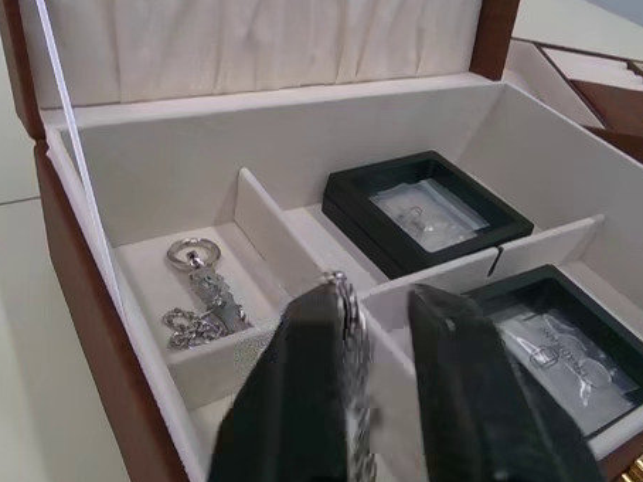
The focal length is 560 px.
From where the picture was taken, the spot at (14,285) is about 8.1 inches away.
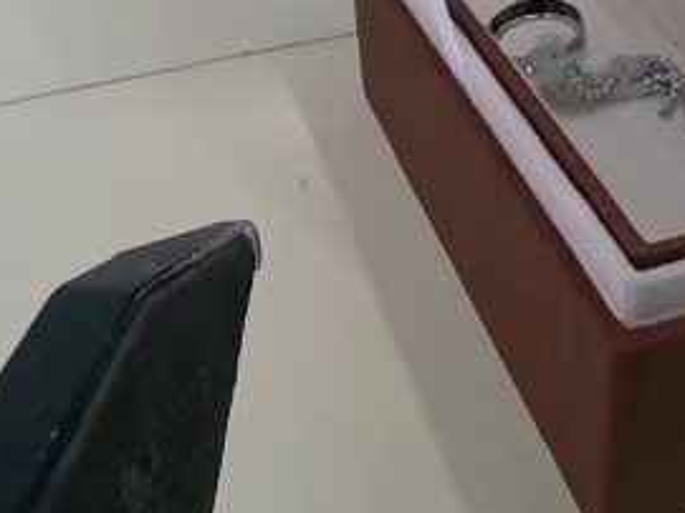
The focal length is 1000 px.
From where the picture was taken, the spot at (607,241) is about 5.9 inches away.
